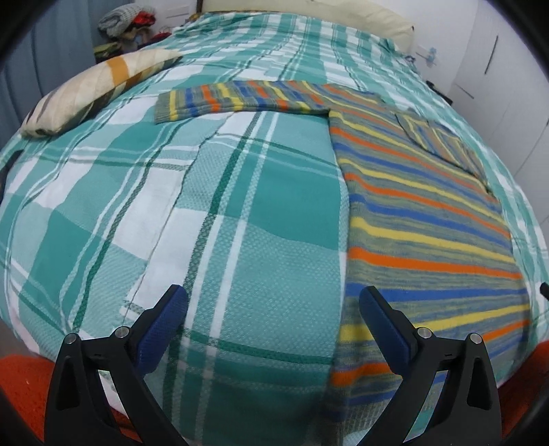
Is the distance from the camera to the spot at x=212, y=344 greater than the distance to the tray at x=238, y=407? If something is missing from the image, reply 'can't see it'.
can't see it
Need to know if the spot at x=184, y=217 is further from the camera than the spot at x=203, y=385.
yep
